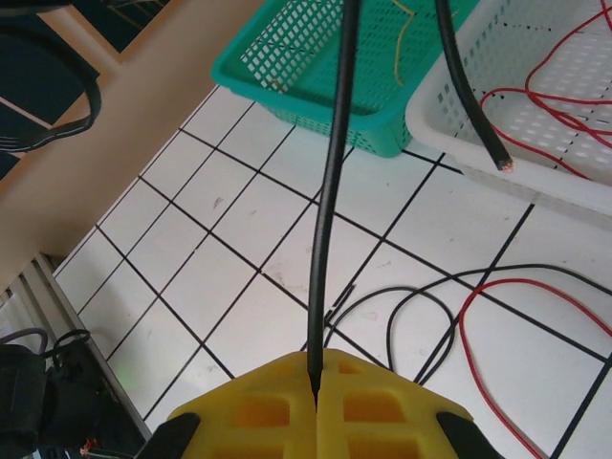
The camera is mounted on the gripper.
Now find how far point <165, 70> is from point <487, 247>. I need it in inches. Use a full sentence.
The distance of point <487, 247> from point <165, 70> is about 22.2 in.
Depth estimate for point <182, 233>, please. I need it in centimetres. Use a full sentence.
Point <182, 233> sits 49.9 cm from the camera.
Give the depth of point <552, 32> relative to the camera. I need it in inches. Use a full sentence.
Looking through the camera, point <552, 32> is about 15.4 in away.
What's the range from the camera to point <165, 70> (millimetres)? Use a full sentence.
Point <165, 70> is at a depth of 622 mm.
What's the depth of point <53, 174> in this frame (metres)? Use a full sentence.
The camera is separated from point <53, 174> by 0.574 m.
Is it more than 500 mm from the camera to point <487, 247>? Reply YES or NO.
NO
